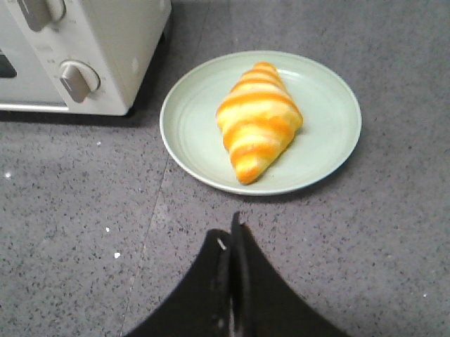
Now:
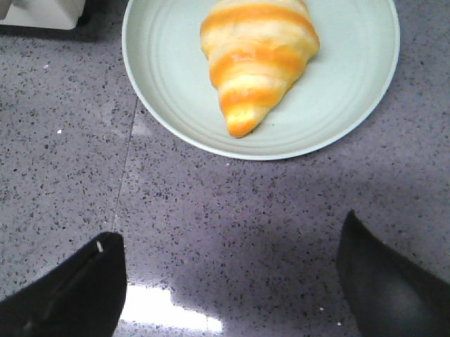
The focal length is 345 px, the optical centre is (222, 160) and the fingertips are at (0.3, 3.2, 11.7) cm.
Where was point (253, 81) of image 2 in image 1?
[255, 139]
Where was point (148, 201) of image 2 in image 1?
[172, 235]
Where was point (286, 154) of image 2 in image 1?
[284, 189]
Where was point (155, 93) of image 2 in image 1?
[182, 155]
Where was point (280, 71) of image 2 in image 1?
[275, 134]
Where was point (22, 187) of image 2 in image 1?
[69, 227]
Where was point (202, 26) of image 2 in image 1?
[217, 110]
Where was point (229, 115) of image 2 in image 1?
[238, 164]
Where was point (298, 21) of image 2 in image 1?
[285, 101]
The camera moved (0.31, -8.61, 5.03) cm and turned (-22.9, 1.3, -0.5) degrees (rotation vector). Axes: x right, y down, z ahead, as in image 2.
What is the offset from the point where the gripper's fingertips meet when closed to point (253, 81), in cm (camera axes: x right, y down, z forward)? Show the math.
Same point in image 1: (255, 139)
Lens distortion: small
With the camera's turn undone = (255, 139) rotated by (22.9, -1.3, 0.5) degrees = (251, -11)
Disparity in y = -11 - 81 = -92 px
Pixels from centre = -11 - 160 = -171 px
Depth = (focal length · move down - pixels from centre · move ahead) / disparity = (345 · (-8.61) - (-171) · 5.03) / (-92) = (-2970.45 - (-860.13)) / (-92) = -2110.32 / (-92) = 22.9 cm
Right of the camera = (x - centre x) · depth / focal length = (253 - 222) · 22.9 / 345 = 2.1 cm
Down from the camera = (y - centre y) · depth / focal length = (81 - 160) · 22.9 / 345 = -5.2 cm
Offset = (right, down, depth) - fingertips = (2.1, -5.2, 22.9) - (0.3, 3.2, 11.7) = (1.8, -8.4, 11.2) cm
Between the fingers? no
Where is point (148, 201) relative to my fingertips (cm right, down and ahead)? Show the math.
Same point in image 1: (172, 235)
Lens distortion: small
With the camera's turn undone = (172, 235) rotated by (22.9, -1.3, 0.5) degrees = (164, 95)
Disparity in y = 95 - 201 = -106 px
Pixels from centre = 95 - 160 = -65 px
Depth = (focal length · move down - pixels from centre · move ahead) / disparity = (345 · (-8.61) - (-65) · 5.03) / (-106) = (-2970.45 - (-326.95)) / (-106) = -2643.5 / (-106) = 24.9 cm
Right of the camera = (x - centre x) · depth / focal length = (148 - 222) · 24.9 / 345 = -5.3 cm
Down from the camera = (y - centre y) · depth / focal length = (201 - 160) · 24.9 / 345 = 3.0 cm
Offset = (right, down, depth) - fingertips = (-5.3, 3.0, 24.9) - (0.3, 3.2, 11.7) = (-5.6, -0.2, 13.2) cm
Between the fingers? no
